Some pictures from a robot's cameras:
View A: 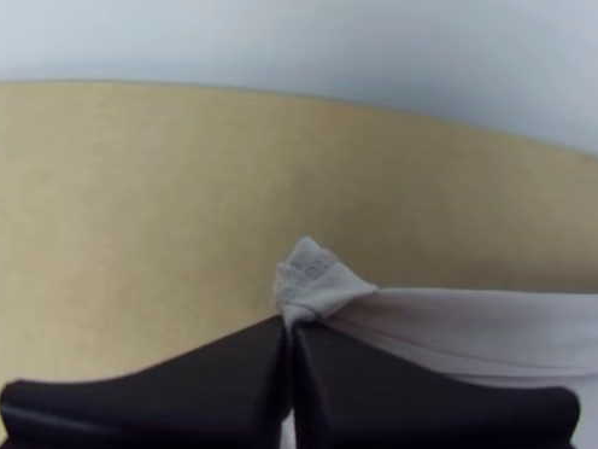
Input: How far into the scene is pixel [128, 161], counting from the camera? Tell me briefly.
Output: I'd estimate 19.9 cm.
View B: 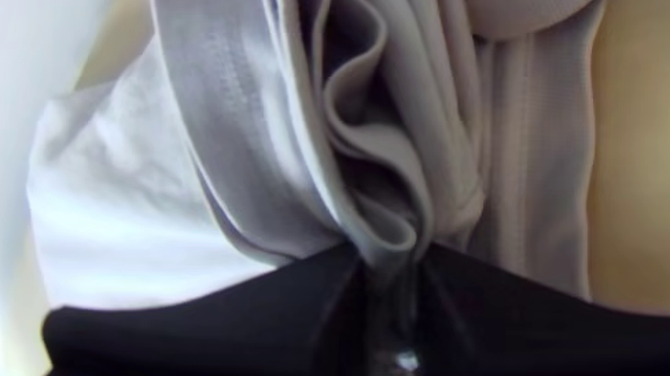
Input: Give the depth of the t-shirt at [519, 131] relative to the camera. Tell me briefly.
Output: Around 9.9 cm.
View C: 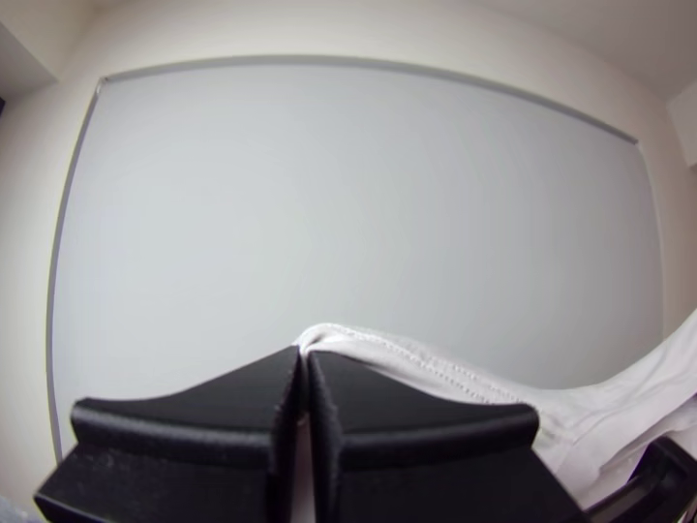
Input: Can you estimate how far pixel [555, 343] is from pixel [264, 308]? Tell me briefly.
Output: Best guess: 67.6 cm.
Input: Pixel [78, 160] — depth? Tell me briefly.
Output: Pixel [78, 160] sits about 63.7 cm away.
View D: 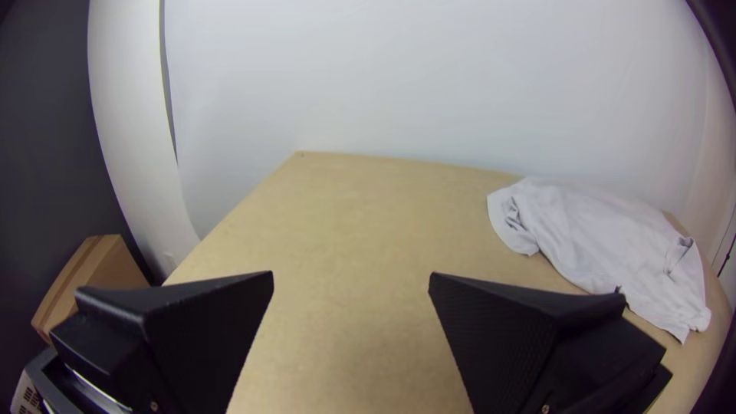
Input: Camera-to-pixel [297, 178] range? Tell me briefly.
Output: That's 45.2 cm.
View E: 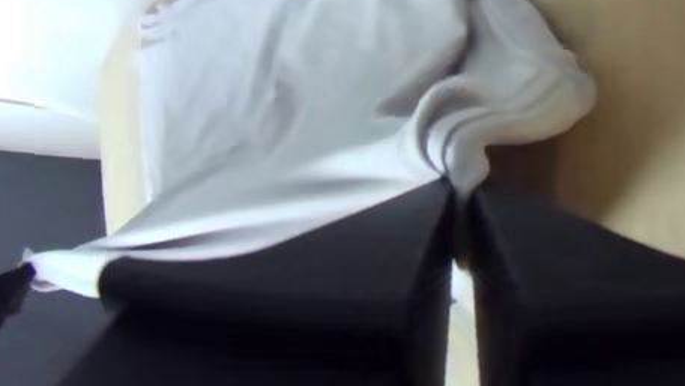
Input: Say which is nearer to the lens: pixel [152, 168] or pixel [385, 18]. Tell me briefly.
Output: Pixel [385, 18] is in front.
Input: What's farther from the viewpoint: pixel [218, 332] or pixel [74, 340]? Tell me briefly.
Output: pixel [74, 340]
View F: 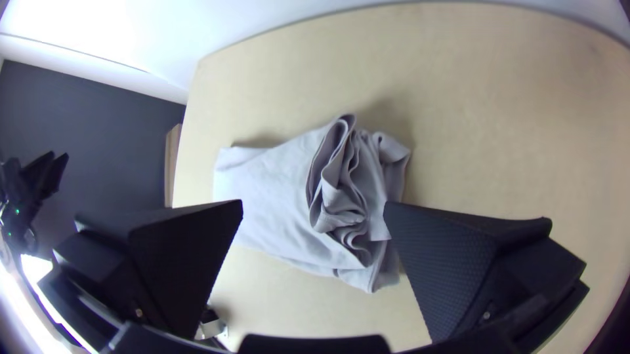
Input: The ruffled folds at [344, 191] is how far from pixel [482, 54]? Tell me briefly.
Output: Close to 22.5 cm.
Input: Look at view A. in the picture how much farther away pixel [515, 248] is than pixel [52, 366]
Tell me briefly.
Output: Roughly 8.8 cm.
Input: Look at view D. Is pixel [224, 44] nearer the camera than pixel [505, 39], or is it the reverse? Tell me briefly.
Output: Pixel [505, 39] is closest.
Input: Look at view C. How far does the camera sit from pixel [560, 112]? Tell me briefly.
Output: The depth is 77.4 cm.
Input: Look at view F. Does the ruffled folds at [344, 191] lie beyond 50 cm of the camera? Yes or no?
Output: No.
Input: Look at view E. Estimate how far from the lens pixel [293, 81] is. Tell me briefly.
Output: It's about 37.2 cm away.
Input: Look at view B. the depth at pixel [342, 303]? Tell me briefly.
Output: Its depth is about 7.0 cm.
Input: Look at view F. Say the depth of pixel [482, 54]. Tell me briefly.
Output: Looks like 18.9 cm.
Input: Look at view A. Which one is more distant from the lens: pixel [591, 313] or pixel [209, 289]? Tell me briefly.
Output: Pixel [591, 313] is farther.
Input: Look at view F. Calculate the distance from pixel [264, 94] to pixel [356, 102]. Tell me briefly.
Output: It comes to 16.8 cm.
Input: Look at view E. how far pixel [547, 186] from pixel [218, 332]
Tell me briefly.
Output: Somewhere around 22.5 cm.
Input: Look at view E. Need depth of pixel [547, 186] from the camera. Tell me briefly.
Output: Looks like 24.1 cm.
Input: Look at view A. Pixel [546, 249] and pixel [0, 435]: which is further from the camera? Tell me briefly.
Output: Pixel [546, 249] sits farther back.
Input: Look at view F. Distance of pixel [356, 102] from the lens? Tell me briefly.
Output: Looks like 27.5 cm.
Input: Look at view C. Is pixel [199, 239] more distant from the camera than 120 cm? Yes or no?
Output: No.
